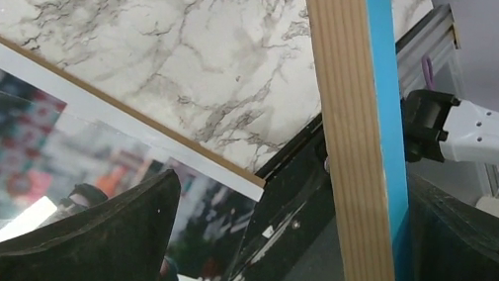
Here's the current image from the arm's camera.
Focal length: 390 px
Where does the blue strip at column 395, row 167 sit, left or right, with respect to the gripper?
Right, that's it.

